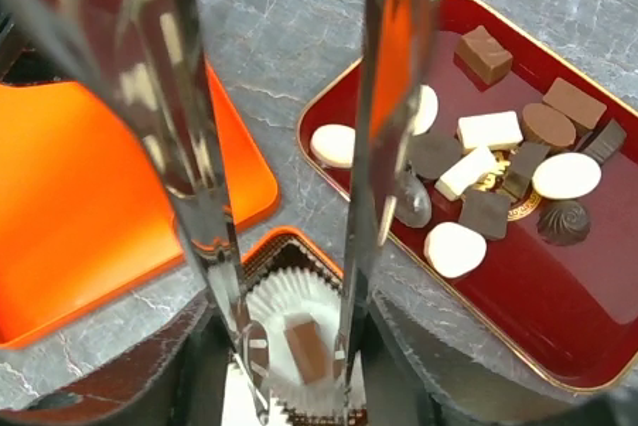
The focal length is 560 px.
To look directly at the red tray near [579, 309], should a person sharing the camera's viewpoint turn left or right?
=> Right
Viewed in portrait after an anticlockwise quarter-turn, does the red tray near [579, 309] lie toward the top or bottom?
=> Top
